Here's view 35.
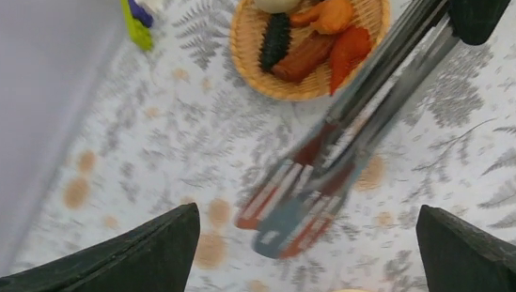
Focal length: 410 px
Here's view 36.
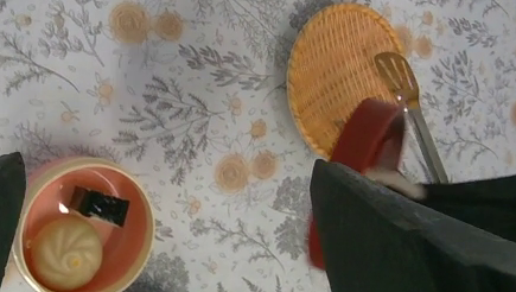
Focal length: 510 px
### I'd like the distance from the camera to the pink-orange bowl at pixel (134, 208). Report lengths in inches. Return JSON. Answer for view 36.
{"result_in": 16.8}

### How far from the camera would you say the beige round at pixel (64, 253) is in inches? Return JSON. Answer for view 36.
{"result_in": 15.5}

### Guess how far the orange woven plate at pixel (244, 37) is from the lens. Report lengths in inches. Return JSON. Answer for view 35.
{"result_in": 18.4}

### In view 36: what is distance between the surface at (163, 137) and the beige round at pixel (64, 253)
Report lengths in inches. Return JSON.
{"result_in": 5.6}

